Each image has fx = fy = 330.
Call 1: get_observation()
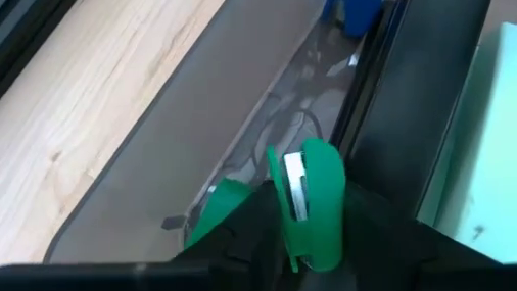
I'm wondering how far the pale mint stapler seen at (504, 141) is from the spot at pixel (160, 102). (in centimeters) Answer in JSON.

{"answer_cm": 15.0}

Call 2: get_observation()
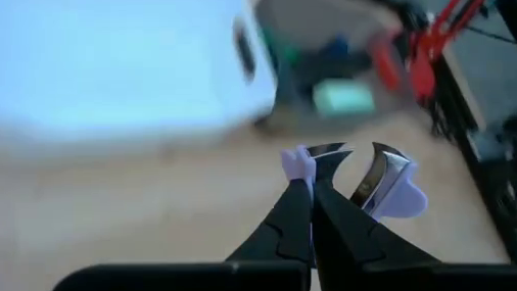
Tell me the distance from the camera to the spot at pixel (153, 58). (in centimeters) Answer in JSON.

{"answer_cm": 30.4}

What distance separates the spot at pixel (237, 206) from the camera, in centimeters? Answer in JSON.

{"answer_cm": 30.1}

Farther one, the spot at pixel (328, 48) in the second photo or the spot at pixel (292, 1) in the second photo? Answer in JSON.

{"answer": "spot at pixel (328, 48) in the second photo"}

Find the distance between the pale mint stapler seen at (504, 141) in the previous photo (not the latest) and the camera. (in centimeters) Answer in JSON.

{"answer_cm": 10.7}

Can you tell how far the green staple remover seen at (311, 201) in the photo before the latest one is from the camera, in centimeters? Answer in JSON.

{"answer_cm": 9.3}

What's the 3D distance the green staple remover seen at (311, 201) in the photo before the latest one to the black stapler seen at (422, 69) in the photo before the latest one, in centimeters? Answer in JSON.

{"answer_cm": 6.5}

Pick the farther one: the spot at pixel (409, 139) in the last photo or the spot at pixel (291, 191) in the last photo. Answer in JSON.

{"answer": "spot at pixel (409, 139) in the last photo"}

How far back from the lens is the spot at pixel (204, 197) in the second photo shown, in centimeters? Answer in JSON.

{"answer_cm": 28.7}

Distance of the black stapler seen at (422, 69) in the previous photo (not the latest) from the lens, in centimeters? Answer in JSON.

{"answer_cm": 11.4}

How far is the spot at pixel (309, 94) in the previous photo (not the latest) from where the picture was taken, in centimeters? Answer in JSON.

{"answer_cm": 16.6}

